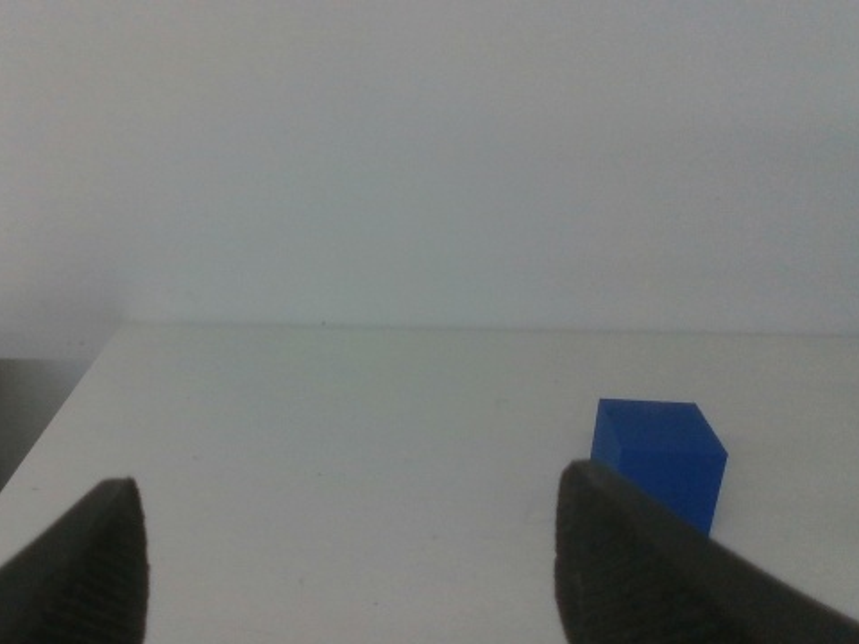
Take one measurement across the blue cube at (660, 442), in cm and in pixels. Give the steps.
Actual size ~ 7.1 cm
Endpoints: (600, 401), (721, 484)
Apparent size = sqrt((721 - 600)**2 + (484 - 401)**2) = 147 px
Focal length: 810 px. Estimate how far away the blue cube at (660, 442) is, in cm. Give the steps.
Distance = focal length * actual size / apparent size = 810 * 7.1 / 147 = 39.1 cm
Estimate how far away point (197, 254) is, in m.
0.656
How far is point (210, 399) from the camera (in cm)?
56.7
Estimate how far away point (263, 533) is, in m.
0.428
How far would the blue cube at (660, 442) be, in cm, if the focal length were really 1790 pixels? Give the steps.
Distance = focal length * actual size / apparent size = 1790 * 7.1 / 147 = 86.5 cm
